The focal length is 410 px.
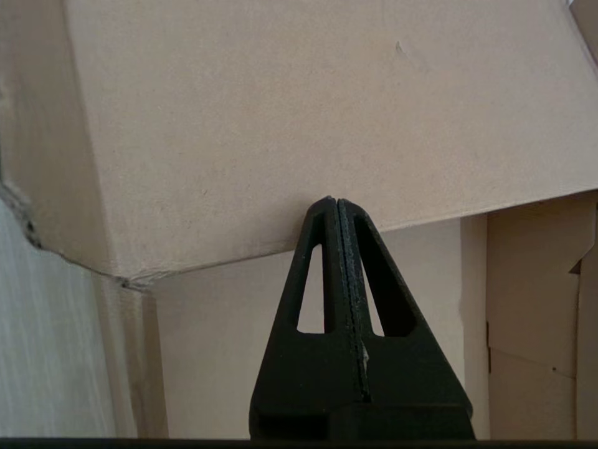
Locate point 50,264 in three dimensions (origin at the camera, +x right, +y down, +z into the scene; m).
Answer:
(-0.133, 0.021, 0.215)

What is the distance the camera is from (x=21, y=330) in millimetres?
209

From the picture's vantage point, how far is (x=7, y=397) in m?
0.21

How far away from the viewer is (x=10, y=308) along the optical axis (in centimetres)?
20.6

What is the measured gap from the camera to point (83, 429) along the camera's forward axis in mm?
221

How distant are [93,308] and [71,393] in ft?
0.16

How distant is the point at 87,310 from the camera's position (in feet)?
0.74

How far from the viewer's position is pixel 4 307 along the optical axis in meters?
0.20

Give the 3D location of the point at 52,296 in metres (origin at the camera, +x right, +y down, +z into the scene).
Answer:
(-0.133, 0.039, 0.216)

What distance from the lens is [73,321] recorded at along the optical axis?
22.2 centimetres

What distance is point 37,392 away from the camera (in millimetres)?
214

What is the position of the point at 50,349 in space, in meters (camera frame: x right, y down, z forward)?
(-0.134, 0.068, 0.217)

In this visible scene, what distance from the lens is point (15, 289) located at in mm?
207
